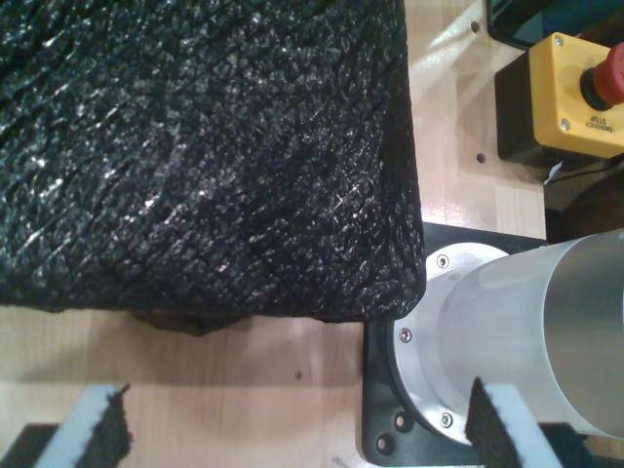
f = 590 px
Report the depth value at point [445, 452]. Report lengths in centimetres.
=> about 33.9 cm
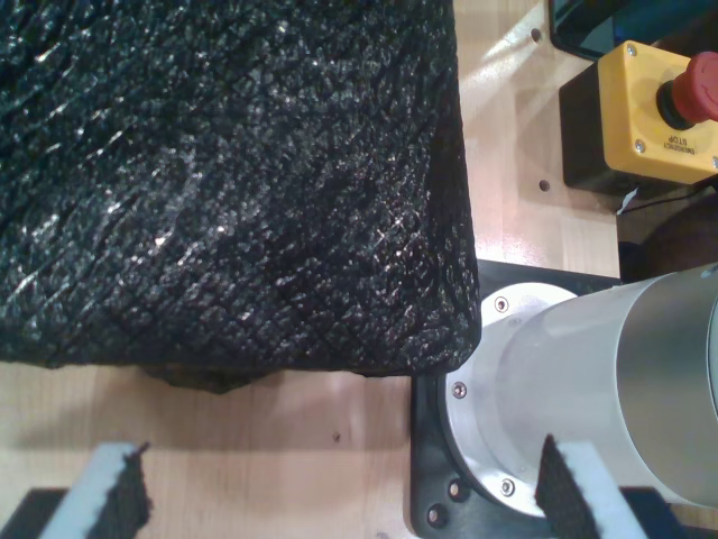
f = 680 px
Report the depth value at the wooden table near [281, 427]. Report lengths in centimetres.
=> about 32.4 cm
